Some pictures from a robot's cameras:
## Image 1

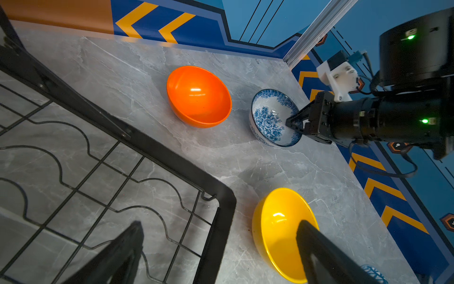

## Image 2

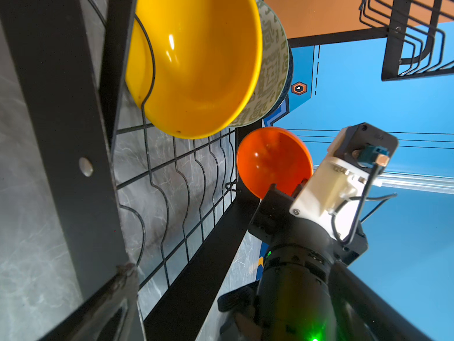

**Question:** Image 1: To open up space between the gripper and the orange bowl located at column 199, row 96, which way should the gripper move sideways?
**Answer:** right

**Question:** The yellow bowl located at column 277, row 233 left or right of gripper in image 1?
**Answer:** right

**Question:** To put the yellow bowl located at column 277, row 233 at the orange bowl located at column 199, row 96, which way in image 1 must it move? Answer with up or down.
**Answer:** up

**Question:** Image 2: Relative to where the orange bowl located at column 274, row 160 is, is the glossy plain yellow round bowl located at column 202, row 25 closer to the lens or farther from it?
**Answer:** closer

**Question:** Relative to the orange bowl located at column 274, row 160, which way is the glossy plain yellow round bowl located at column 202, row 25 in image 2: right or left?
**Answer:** left

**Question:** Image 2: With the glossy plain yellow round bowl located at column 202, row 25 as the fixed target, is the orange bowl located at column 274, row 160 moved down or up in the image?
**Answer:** up

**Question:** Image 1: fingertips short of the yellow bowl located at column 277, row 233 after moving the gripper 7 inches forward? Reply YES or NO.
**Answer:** NO

